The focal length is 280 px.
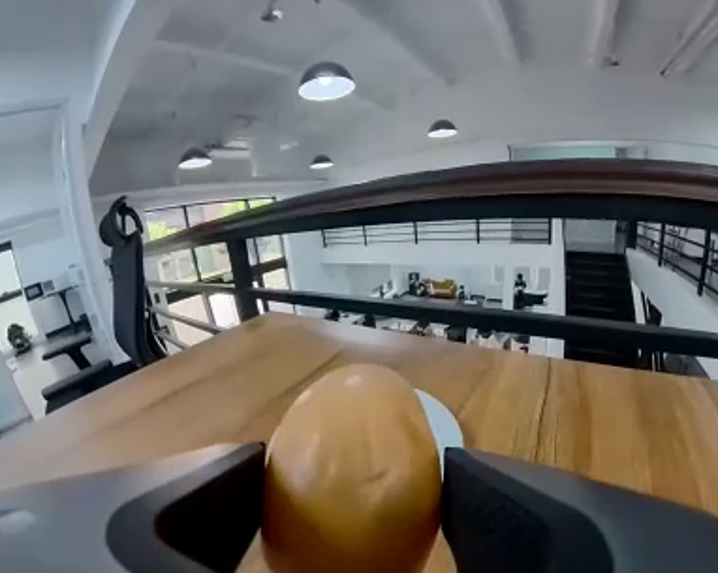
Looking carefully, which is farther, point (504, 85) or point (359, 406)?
point (504, 85)

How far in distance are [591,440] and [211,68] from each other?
5.228 meters

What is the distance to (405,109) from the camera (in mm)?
5656

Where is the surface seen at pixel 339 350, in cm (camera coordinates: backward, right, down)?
(-40.1, -2.8, 9.2)

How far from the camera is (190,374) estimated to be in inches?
14.73

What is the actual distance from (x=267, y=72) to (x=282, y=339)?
16.825ft

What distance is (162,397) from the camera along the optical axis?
32.0cm

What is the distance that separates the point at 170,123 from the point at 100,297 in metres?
4.092

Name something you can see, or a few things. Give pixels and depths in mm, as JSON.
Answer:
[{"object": "food", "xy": [352, 481], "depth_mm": 66}]

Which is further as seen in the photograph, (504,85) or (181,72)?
(504,85)

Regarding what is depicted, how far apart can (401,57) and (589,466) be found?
562.1 cm

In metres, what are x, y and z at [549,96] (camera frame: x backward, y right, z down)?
(-4.127, 3.412, -3.486)

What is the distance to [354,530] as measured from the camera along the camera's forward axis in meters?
0.061

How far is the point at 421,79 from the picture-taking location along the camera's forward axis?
484.0 centimetres

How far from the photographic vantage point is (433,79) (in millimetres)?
4924

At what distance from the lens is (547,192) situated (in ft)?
1.063

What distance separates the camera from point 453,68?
4424mm
